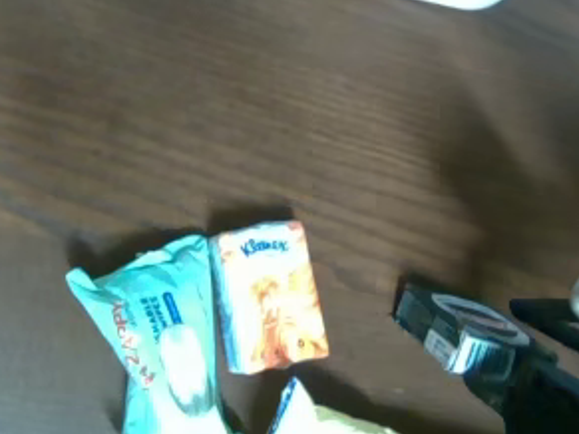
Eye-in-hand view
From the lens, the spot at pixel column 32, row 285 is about 12.7 in away.
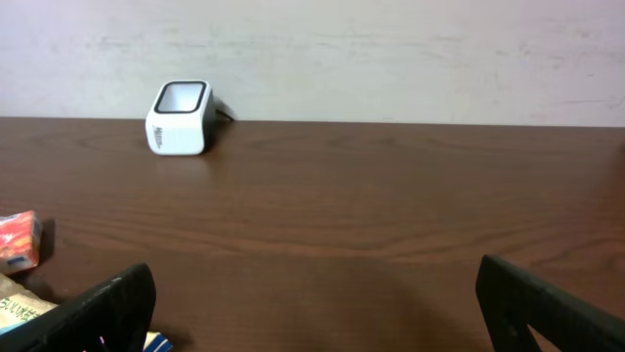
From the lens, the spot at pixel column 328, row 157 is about 19.2 in away.
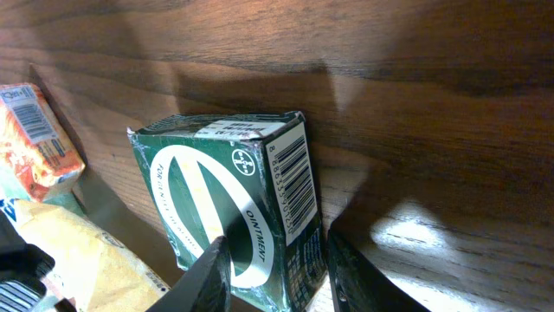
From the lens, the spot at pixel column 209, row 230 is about 3.6 in away.
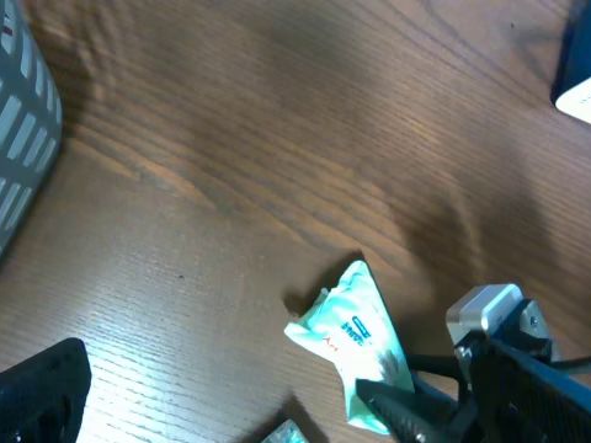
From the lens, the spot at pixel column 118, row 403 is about 10.6 in away.
